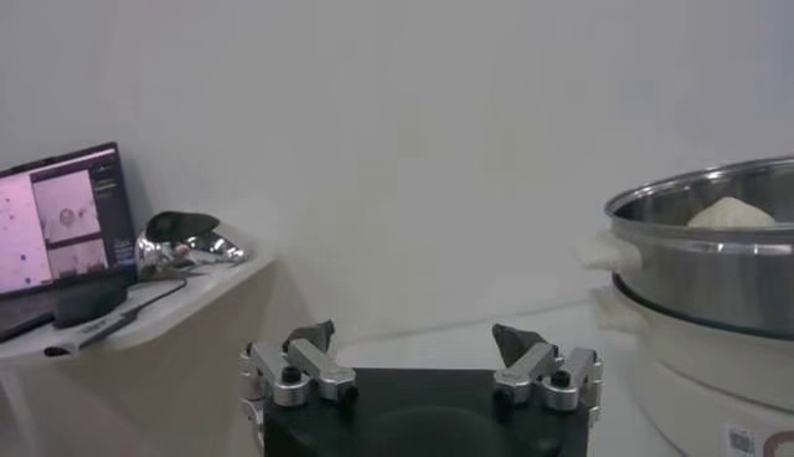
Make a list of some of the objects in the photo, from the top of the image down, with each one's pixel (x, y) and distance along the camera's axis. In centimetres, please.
1. black laptop: [67, 234], 74.3 cm
2. shiny silver object: [154, 260], 67.7 cm
3. shiny silver object: [730, 280], 26.1 cm
4. black computer mouse: [89, 302], 50.9 cm
5. white electric steamer pot: [710, 312], 27.8 cm

